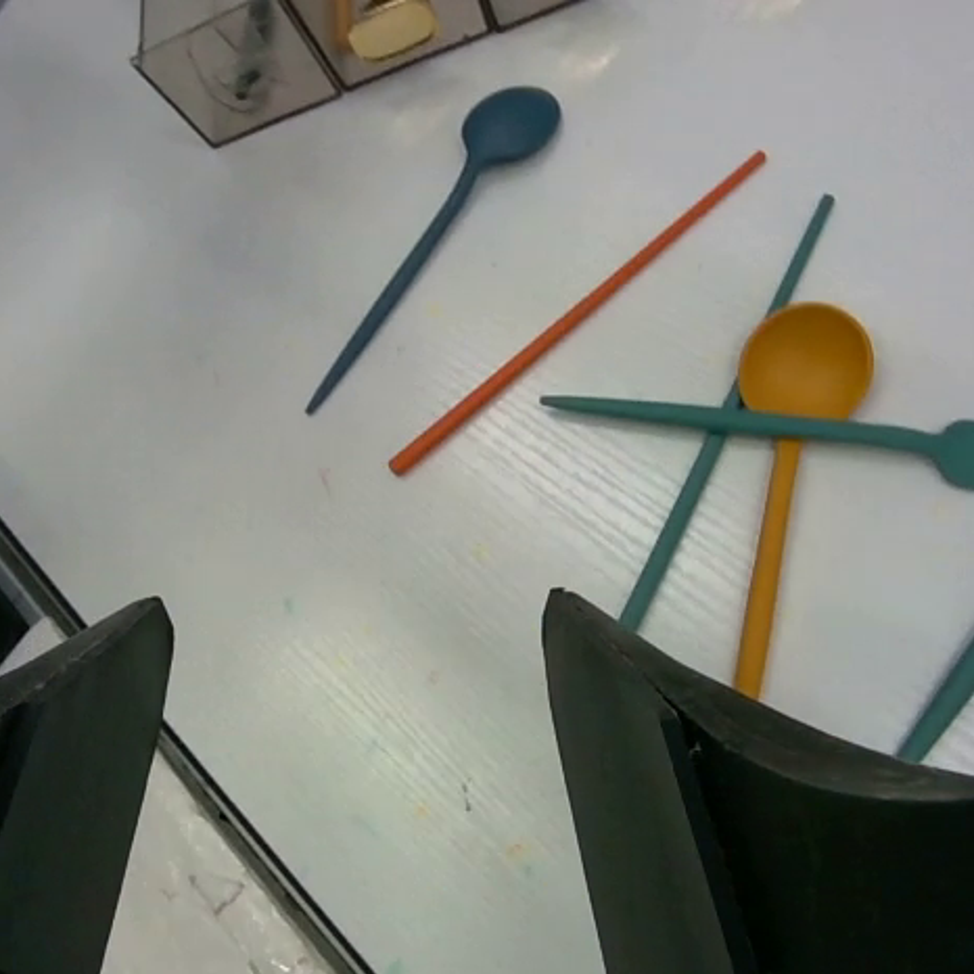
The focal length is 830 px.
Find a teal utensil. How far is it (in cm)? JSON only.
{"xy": [513, 124], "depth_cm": 35.5}
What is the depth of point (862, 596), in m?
0.26
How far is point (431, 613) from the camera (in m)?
0.32
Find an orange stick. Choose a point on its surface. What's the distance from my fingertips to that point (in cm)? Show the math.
Where the fingertips would meet: at (355, 614), depth ≈ 14.9 cm
Orange stick: at (569, 322), depth ≈ 32.4 cm
Ahead = object depth - fingertip depth = 32.4 - 14.9 = 17.5 cm
Right of the fingertips ≈ 7.8 cm
Down from the fingertips ≈ -9.2 cm
Distance = √(ahead² + right² + down²) = √(17.5² + 7.8² + (-9.2)²) = 21.3 cm
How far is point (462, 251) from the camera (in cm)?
35.6
